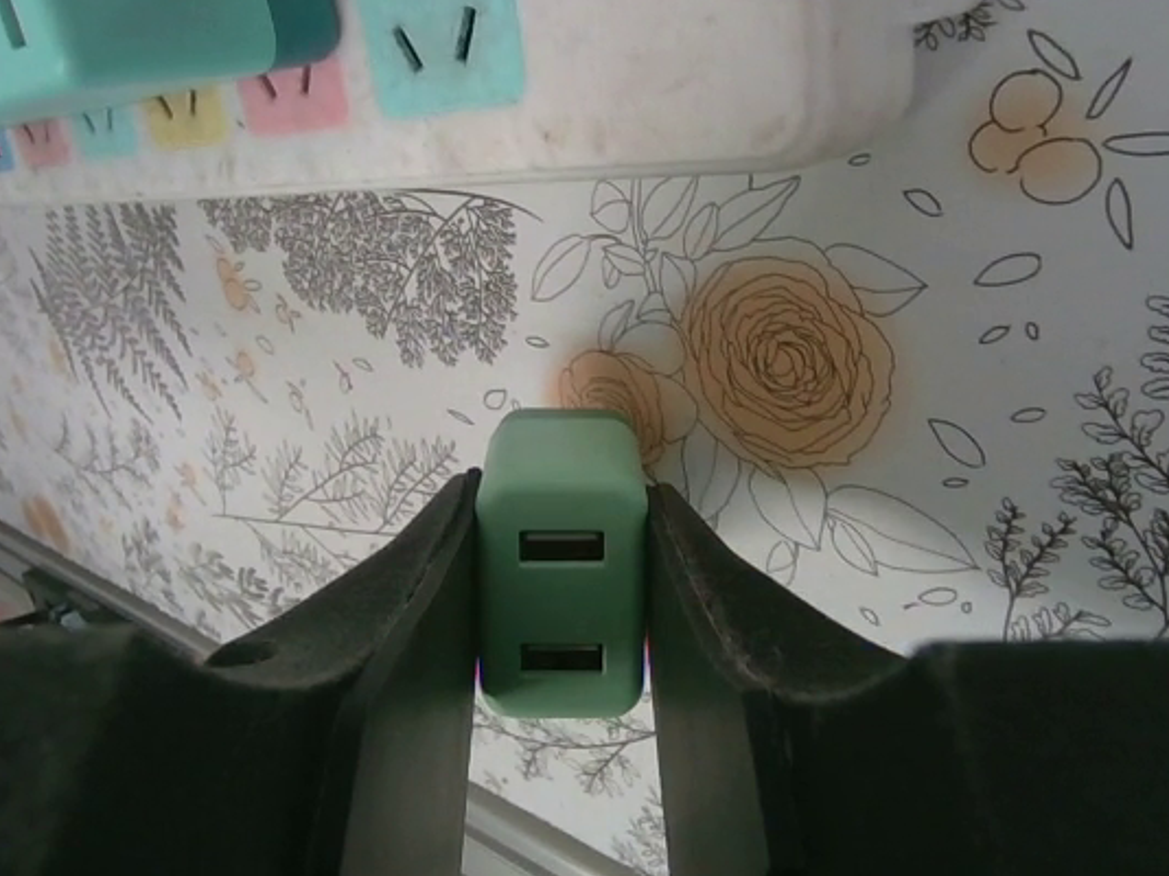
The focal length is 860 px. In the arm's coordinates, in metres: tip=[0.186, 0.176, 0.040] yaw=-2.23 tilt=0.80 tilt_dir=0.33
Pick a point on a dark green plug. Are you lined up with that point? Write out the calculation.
Dark green plug: at (563, 590)
Going straight down, the gripper lands at: (664, 436)
Error right in the picture: about 0.017 m (measured in the arm's xy plane; from this camera angle, the point appears left of the landing spot)
Error up in the picture: about 0.001 m
Picture right, in the arm's axes = (cos(yaw), sin(yaw)) = (cos(-2.23), sin(-2.23)) = (-0.612, -0.790)
Picture up, in the arm's axes = (-sin(yaw), cos(yaw)) = (0.790, -0.612)
Move = error right * picture right + error up * picture up = 0.017 * (-0.612, -0.790) + 0.001 * (0.790, -0.612) = (-0.010, -0.014) m
Target = tip + move = (0.186, 0.176) + (-0.010, -0.014) = (0.176, 0.162) m
Length of the move = sqrt((-0.010)^2 + (-0.014)^2) = 0.017 m
Lined up (within 0.02 m)? 0.017 < 0.02, so yes
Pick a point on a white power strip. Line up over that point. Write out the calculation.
White power strip: at (747, 42)
Going straight down, the gripper lands at: (664, 436)
Error right in the picture: about 0.029 m
Error up in the picture: about 0.075 m
Picture right, in the arm's axes = (cos(yaw), sin(yaw)) = (cos(-2.23), sin(-2.23)) = (-0.612, -0.790)
Picture up, in the arm's axes = (-sin(yaw), cos(yaw)) = (0.790, -0.612)
Move = error right * picture right + error up * picture up = 0.029 * (-0.612, -0.790) + 0.075 * (0.790, -0.612) = (0.042, -0.069) m
Target = tip + move = (0.186, 0.176) + (0.042, -0.069) = (0.228, 0.107) m
Length of the move = sqrt(0.042^2 + (-0.069)^2) = 0.081 m
Already lined up (within 0.02 m)? 0.081 >= 0.02, so no
